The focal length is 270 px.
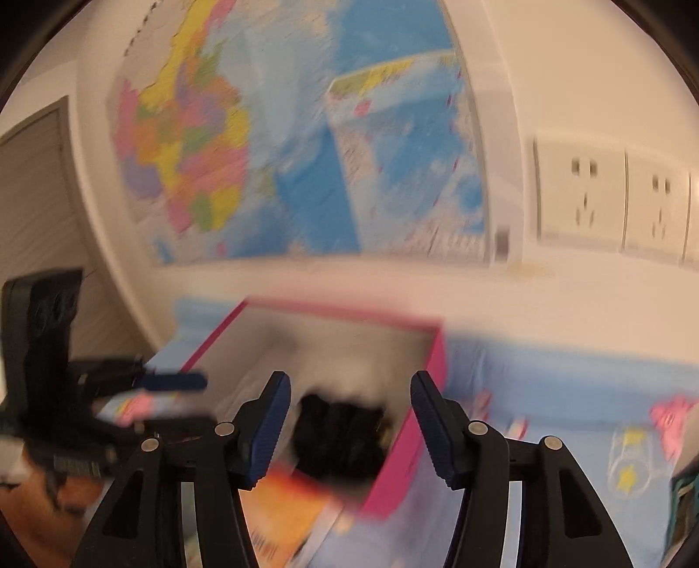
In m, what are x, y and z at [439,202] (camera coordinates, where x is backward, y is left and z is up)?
(-0.221, -0.079, 0.092)

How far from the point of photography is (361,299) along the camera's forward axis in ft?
1.095

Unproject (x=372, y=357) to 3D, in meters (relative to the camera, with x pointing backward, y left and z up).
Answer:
(-0.313, -0.025, -0.062)

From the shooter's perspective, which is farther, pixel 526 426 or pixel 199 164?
pixel 199 164

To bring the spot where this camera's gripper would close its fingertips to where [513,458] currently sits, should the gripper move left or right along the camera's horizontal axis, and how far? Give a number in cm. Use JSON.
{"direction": "right", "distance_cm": 4.7}

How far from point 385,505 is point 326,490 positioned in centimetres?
5.0

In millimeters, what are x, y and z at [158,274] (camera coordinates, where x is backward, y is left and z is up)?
(-699, 620, 97)

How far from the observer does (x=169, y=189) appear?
40.7 centimetres

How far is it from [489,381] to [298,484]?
0.703 ft

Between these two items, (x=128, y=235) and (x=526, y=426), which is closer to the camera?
(x=526, y=426)

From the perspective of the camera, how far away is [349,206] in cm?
26.7

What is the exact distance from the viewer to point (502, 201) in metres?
0.191

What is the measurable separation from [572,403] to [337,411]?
0.260 meters

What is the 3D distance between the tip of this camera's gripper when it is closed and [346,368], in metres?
0.213

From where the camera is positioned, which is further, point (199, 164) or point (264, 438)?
point (199, 164)

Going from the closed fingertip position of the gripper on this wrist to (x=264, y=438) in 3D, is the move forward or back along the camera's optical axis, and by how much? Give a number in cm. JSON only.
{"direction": "back", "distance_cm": 5.4}

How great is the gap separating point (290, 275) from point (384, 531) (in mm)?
334

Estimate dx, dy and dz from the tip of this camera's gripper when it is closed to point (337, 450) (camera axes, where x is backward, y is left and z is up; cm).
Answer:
(-9.9, 1.4, -10.1)

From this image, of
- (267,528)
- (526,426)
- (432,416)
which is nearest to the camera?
(432,416)

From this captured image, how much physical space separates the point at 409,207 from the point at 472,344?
16.7 centimetres

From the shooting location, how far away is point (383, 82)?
0.558 feet

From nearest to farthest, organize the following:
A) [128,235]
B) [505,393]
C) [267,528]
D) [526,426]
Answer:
[267,528] < [526,426] < [505,393] < [128,235]

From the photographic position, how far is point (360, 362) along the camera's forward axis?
0.327m

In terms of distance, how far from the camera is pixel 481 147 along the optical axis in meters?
0.174

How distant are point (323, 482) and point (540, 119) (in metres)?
0.389

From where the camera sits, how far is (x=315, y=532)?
163mm

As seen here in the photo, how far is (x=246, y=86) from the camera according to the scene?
0.219m
